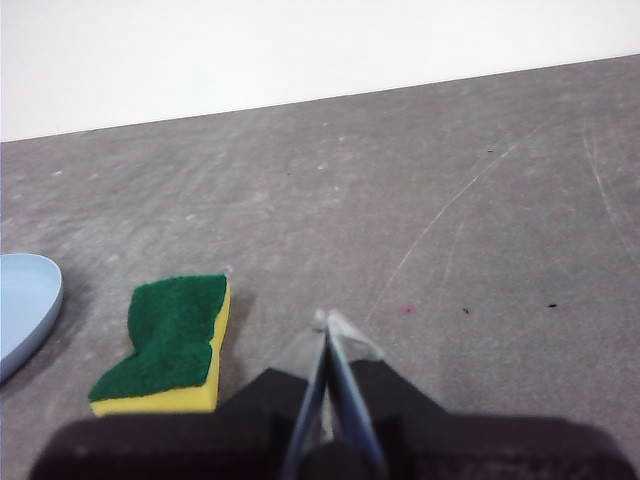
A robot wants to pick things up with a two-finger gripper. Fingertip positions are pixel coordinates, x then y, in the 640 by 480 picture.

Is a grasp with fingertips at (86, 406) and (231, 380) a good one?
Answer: Yes

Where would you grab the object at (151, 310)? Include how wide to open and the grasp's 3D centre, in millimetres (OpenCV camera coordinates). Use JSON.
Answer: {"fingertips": [[113, 359], [238, 344]], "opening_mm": 86, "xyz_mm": [-101, 75, 300]}

